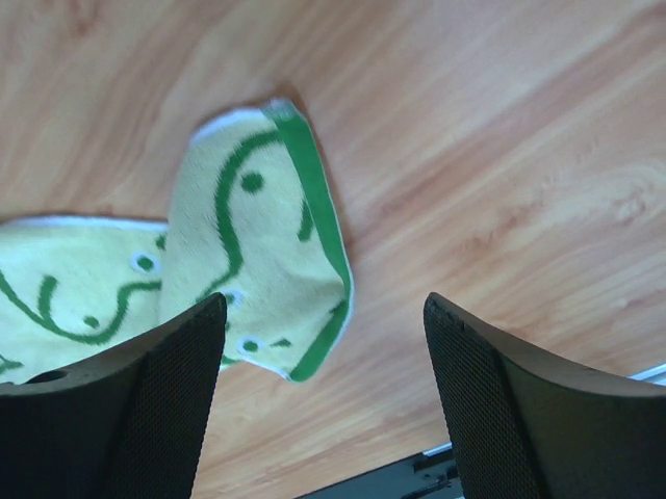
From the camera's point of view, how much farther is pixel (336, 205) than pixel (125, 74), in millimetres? Approximately 43 millimetres.
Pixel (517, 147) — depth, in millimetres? Approximately 197 millimetres.
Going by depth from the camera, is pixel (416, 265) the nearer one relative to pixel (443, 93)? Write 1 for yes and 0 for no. 0
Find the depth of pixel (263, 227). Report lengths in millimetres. Approximately 225 millimetres.
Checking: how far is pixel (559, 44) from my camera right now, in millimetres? Approximately 167 millimetres.
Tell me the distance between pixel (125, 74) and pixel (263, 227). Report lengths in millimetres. Approximately 98 millimetres.
